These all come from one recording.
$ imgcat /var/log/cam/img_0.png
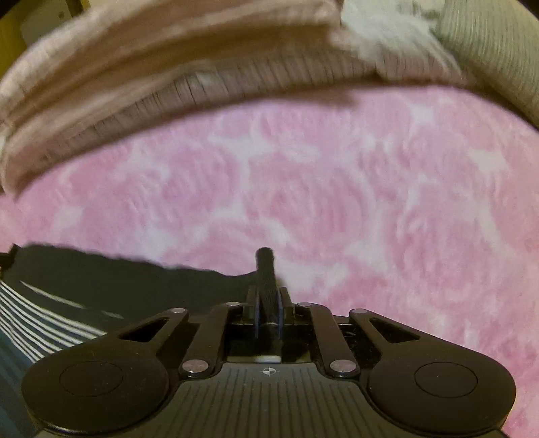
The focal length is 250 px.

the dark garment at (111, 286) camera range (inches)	7.7
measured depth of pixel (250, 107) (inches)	13.0
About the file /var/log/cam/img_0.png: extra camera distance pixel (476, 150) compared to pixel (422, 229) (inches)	1.3
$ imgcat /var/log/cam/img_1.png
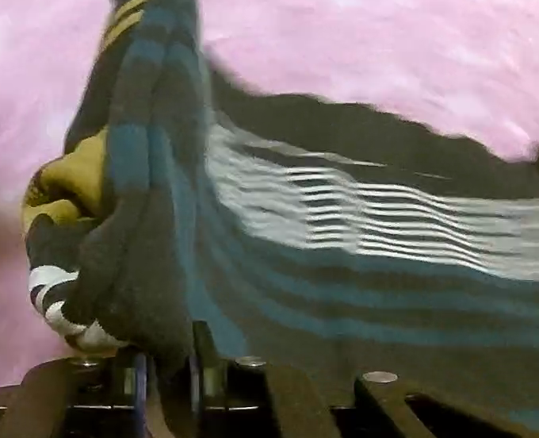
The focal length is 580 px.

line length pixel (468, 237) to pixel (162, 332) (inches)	14.2
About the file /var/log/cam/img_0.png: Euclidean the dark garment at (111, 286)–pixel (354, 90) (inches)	15.7
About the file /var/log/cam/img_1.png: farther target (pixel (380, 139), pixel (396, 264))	pixel (380, 139)
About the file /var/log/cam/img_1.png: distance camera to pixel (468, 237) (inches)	16.7
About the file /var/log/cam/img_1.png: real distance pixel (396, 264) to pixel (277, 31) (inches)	9.9
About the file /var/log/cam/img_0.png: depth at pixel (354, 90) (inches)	12.6
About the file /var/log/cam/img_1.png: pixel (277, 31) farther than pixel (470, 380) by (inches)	6.9
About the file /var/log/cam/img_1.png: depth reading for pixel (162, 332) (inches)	4.2
